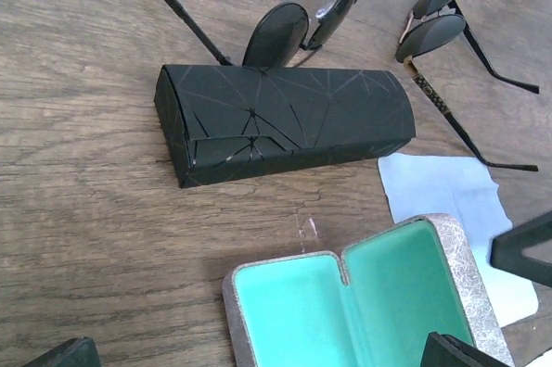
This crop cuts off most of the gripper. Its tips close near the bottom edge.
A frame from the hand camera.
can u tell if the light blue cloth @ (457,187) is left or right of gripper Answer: right
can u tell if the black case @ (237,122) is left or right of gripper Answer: left
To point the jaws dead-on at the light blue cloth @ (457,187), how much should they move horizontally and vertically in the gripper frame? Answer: right 16.3cm, down 2.5cm
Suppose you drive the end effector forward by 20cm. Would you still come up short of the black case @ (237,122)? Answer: no
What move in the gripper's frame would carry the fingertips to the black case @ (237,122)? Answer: left 1.1cm, up 4.3cm, forward 10.8cm
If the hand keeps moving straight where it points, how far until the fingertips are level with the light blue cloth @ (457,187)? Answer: ~21.1cm
